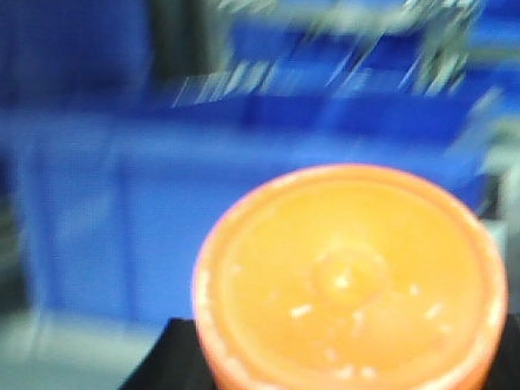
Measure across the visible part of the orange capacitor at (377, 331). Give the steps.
Actual size ~ 4.3 cm
Endpoints: (196, 331), (502, 331)
Size in pixels = 502 - 196 = 306 px
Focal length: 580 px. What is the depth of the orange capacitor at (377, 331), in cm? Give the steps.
Distance = focal length * actual size / size in pixels = 580 * 4.3 / 306 = 8.2 cm
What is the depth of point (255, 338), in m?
0.08
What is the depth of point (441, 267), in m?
0.09
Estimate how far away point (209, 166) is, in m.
0.37
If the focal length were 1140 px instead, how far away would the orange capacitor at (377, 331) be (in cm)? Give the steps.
Distance = focal length * actual size / size in pixels = 1140 * 4.3 / 306 = 16.0 cm
